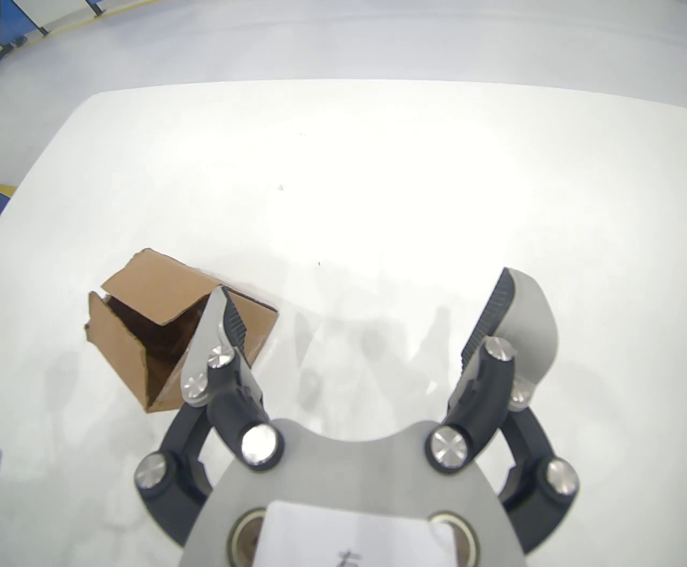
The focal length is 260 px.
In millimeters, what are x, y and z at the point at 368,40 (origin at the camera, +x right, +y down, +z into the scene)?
(99, -1375, 1468)

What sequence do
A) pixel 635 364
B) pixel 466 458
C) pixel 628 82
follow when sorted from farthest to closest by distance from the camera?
pixel 628 82 > pixel 635 364 > pixel 466 458

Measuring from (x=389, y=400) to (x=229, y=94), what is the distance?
0.447 m

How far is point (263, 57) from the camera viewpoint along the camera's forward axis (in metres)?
1.571

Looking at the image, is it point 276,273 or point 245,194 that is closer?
point 276,273

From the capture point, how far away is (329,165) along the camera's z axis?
28.6cm

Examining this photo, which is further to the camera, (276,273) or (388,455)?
(276,273)

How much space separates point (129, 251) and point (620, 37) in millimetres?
2293

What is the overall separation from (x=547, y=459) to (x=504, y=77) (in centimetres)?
166.5

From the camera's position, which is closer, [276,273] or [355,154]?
[276,273]

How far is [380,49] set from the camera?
1.418m

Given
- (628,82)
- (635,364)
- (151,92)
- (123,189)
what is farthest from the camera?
(628,82)

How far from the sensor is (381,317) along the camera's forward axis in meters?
0.217

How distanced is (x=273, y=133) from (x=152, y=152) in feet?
0.618

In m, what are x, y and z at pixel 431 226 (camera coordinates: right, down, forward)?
(0.075, -0.042, 0.241)

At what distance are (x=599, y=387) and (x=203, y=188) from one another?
41.9 centimetres

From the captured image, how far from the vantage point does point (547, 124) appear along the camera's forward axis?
264 mm

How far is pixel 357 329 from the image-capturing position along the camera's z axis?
216 mm

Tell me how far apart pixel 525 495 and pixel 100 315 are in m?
0.219

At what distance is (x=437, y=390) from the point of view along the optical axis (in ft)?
0.627

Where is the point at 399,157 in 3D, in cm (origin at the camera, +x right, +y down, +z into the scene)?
(5.2, -12.4, 27.6)

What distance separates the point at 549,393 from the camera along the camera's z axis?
0.590 ft

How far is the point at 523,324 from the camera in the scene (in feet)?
0.249
